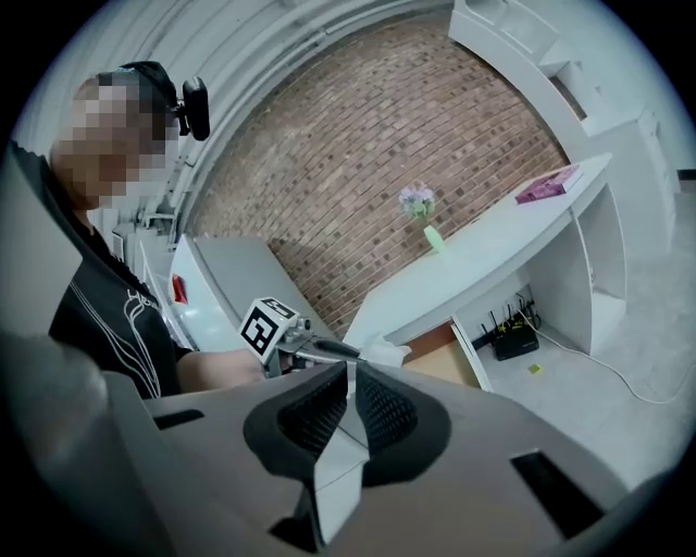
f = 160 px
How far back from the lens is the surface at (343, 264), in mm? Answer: 1127
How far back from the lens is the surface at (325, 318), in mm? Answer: 1260
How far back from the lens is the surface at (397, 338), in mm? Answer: 462
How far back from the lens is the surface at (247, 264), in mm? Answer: 895
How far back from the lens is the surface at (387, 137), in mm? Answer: 852
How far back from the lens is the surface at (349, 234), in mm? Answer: 1066
